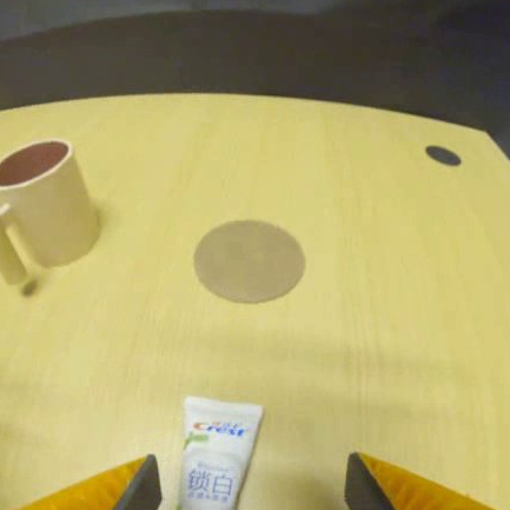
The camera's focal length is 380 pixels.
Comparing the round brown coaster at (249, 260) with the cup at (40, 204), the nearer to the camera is the cup.
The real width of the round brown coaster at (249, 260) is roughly 3.7 inches.
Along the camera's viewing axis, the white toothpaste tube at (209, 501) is 6.6 inches out.
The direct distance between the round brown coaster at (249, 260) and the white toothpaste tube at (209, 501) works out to 8.3 inches.
